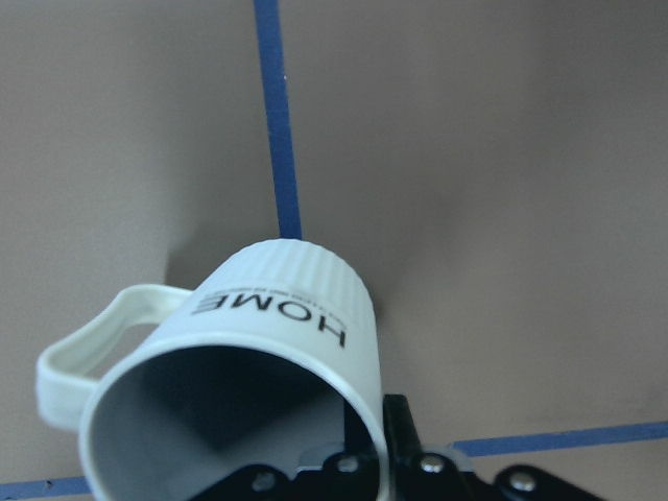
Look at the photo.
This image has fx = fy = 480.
Q: From this vantage point, how far off is pixel column 101, row 366?
A: 9.2 inches
Q: distance pixel column 547, row 167 and pixel column 52, row 139
A: 8.6 inches
Q: distance from camera to pixel column 408, row 33?
A: 8.0 inches
Q: Guess how far pixel column 52, row 139 is from the lens.
A: 8.3 inches
Q: camera to pixel column 547, row 167 distance pls
A: 8.5 inches
Q: Checking: how far is pixel column 133, row 483 from my camera right now?
A: 5.5 inches
Q: Let me know the depth of pixel column 633, row 286.
A: 9.0 inches
